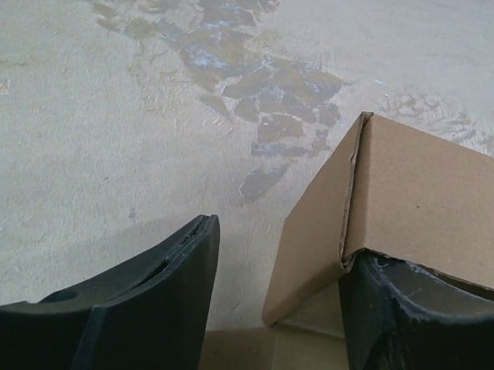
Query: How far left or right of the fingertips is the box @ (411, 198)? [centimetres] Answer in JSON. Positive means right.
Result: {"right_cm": 3.9}
